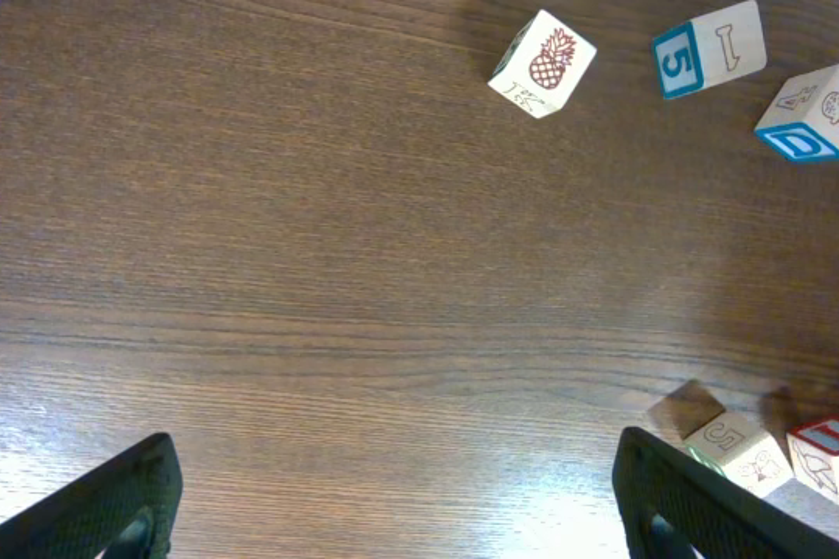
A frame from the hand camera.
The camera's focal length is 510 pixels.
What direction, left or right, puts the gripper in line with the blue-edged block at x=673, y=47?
Looks like right.

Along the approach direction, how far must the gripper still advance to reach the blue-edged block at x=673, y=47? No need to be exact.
Looks like 18 cm.

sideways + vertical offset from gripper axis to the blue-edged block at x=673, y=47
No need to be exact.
You'd move 13 cm to the right and 7 cm up.

